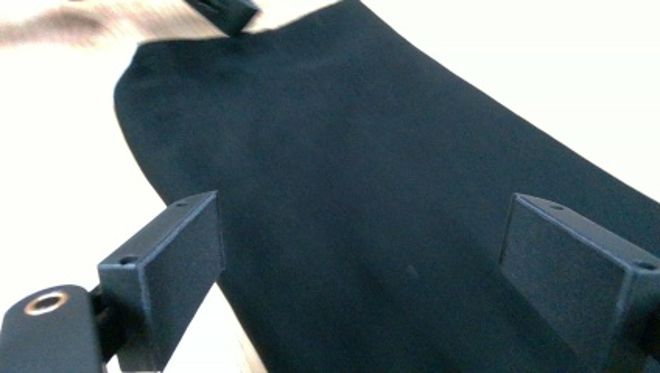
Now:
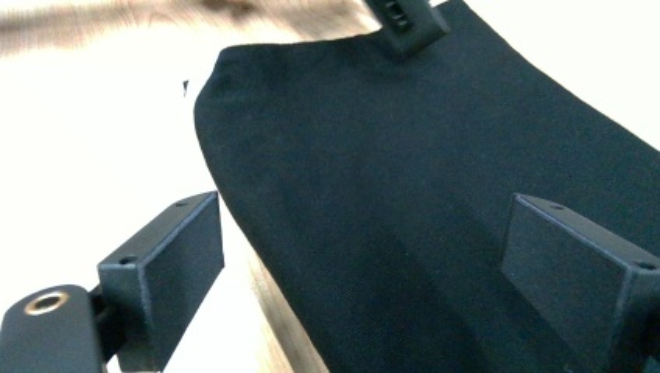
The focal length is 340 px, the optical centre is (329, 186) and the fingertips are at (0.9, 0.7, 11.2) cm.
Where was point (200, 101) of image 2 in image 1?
[119, 88]
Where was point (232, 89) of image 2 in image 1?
[150, 78]
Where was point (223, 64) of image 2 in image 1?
[140, 57]
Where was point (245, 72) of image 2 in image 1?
[162, 64]
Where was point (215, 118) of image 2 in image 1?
[136, 110]
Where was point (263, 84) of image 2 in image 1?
[180, 75]
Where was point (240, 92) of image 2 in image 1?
[158, 81]
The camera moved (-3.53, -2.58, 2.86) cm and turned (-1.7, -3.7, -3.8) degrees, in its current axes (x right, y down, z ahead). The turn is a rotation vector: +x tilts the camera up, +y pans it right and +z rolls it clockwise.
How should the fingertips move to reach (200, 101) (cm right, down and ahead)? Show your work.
In image 1: (119, 88)
Lens distortion: small
Without the rotation = (119, 88) rotated by (1.7, 3.7, 3.8) degrees = (153, 68)
Shift in x = 153 - 200 = -47 px
Pixels from centre = 153 - 329 = -176 px
Depth = (focal length * move right - pixels from centre * move ahead) / shift = (340 * (-3.53) - (-176) * 2.86) / (-47) = (-1200.2 - (-503.36)) / (-47) = -696.84 / (-47) = 14.8 cm
Right of the camera = (x - centre x) * depth / focal length = (200 - 329) * 14.8 / 340 = -5.6 cm
Down from the camera = (y - centre y) * depth / focal length = (101 - 186) * 14.8 / 340 = -3.7 cm
Offset = (right, down, depth) - fingertips = (-5.6, -3.7, 14.8) - (0.9, 0.7, 11.2) = (-6.5, -4.4, 3.6) cm
Between the fingers? no
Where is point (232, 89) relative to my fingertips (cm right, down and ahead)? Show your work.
In image 1: (150, 78)
Lens distortion: small
Without the rotation = (150, 78) rotated by (1.7, 3.7, 3.8) degrees = (183, 60)
Shift in x = 183 - 232 = -49 px
Pixels from centre = 183 - 329 = -146 px
Depth = (focal length * move right - pixels from centre * move ahead) / shift = (340 * (-3.53) - (-146) * 2.86) / (-49) = (-1200.2 - (-417.56)) / (-49) = -782.64 / (-49) = 16.0 cm
Right of the camera = (x - centre x) * depth / focal length = (232 - 329) * 16.0 / 340 = -4.6 cm
Down from the camera = (y - centre y) * depth / focal length = (89 - 186) * 16.0 / 340 = -4.6 cm
Offset = (right, down, depth) - fingertips = (-4.6, -4.6, 16.0) - (0.9, 0.7, 11.2) = (-5.5, -5.3, 4.8) cm
Between the fingers? no
